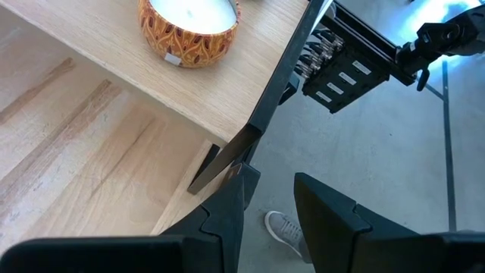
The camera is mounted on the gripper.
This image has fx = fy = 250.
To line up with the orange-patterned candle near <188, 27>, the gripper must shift left.
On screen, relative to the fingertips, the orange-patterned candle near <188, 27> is higher.
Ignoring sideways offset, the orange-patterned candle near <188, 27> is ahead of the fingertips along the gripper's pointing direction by 5.8 centimetres.
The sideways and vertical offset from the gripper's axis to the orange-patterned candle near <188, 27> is 4.3 centimetres left and 6.8 centimetres up.
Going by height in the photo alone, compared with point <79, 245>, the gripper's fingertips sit higher.
